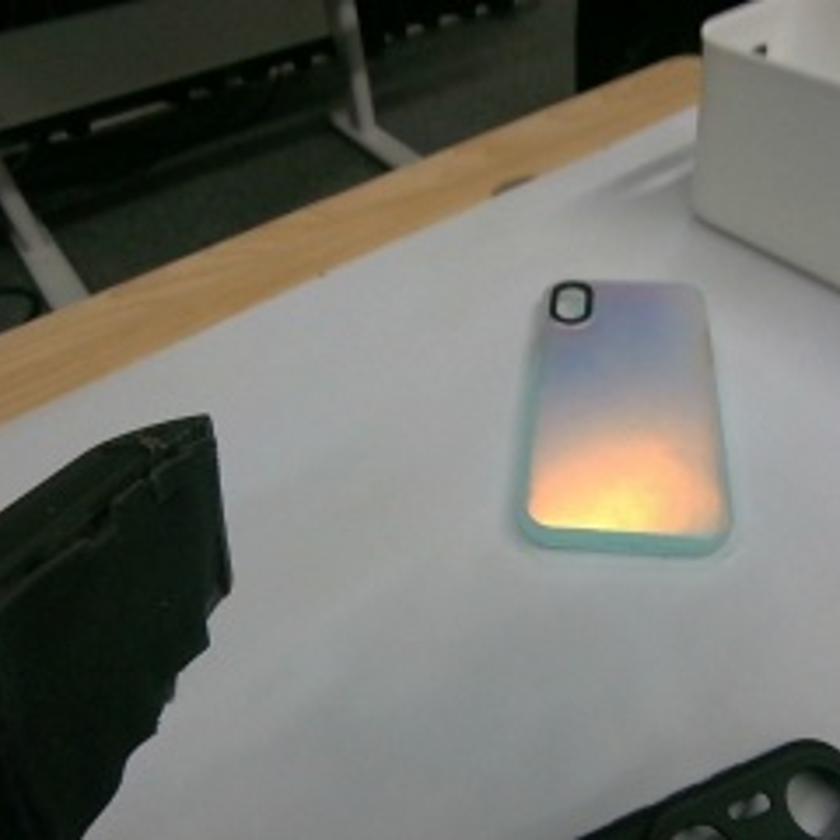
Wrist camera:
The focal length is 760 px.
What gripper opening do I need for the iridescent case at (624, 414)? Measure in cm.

7.7 cm.

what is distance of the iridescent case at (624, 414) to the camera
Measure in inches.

11.7 in.

